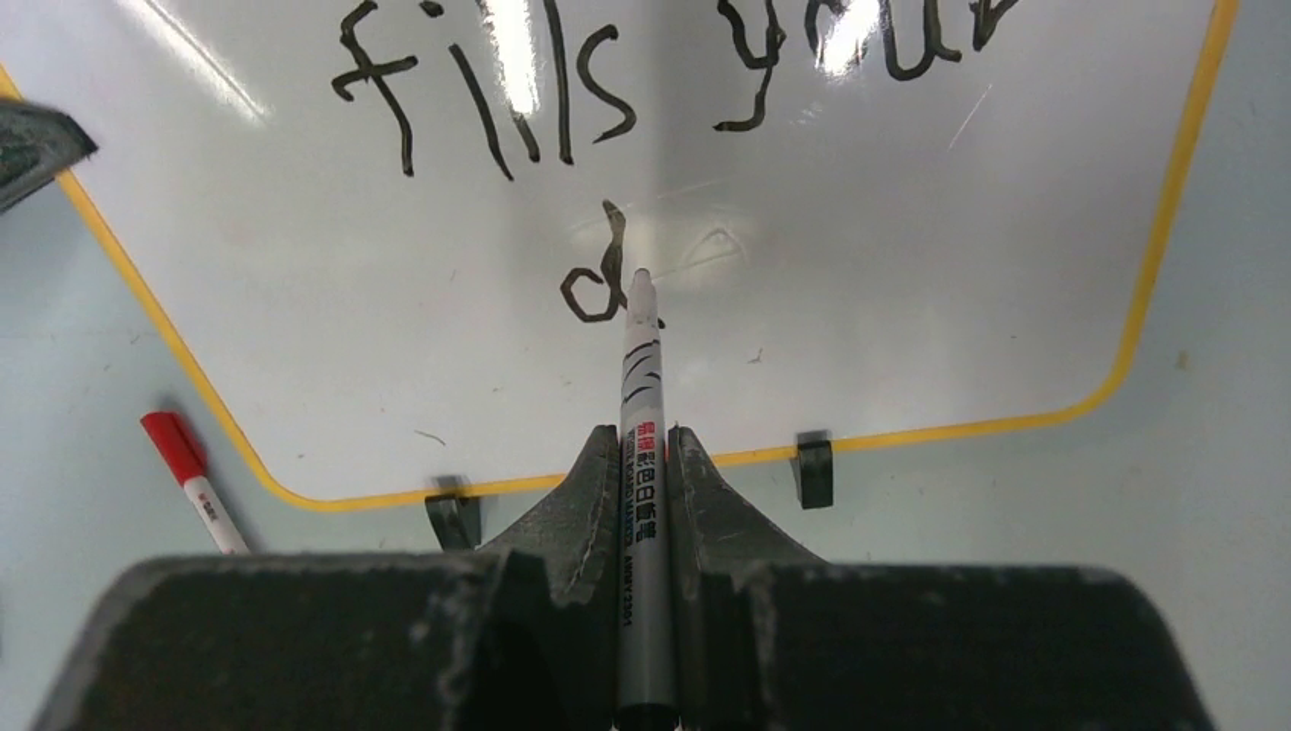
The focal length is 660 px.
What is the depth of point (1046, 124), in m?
0.201
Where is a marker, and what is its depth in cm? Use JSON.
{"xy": [638, 517], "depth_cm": 9.2}
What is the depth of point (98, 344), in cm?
33.7
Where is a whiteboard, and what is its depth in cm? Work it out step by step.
Location: (880, 171)
Opposite edges: (108, 254), (1160, 254)
Apparent size = 1160 − 108 = 1052 px
Physical size ≈ 36.0 cm
Distance from the camera = focal length × physical size ÷ apparent size = 660 × 36.0 ÷ 1052 = 22.6 cm
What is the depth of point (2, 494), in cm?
32.4
